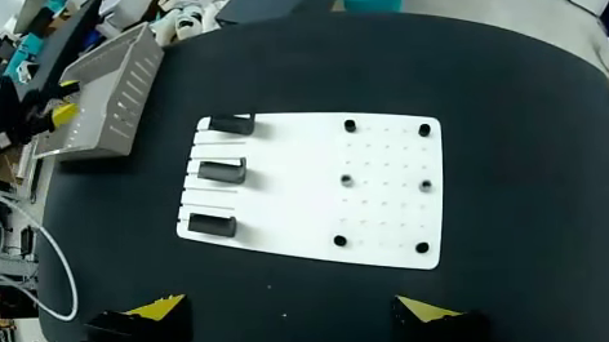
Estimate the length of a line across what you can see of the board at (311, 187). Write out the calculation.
Actual size ≈ 16.0 cm
Edges: (306, 258), (318, 112)
Size in the image = √((318 - 306)² + (258 - 112)²) = 146 px
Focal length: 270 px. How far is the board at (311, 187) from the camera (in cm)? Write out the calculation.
Depth = focal length · actual size / size in the image = 270 · 16.0 / 146 = 29.6 cm
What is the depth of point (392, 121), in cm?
27.0
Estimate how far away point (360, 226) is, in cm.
26.0
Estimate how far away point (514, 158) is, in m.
0.23
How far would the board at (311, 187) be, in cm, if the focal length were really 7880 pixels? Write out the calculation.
Depth = focal length · actual size / size in the image = 7880 · 16.0 / 146 = 863.6 cm
